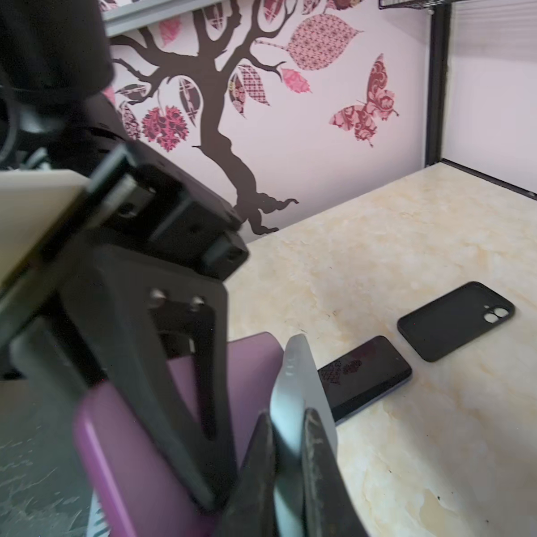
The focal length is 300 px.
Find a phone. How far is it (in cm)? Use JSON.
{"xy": [370, 370], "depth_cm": 39.4}
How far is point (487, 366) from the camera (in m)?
0.373
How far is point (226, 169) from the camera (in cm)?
68.4
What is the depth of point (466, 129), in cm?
72.8
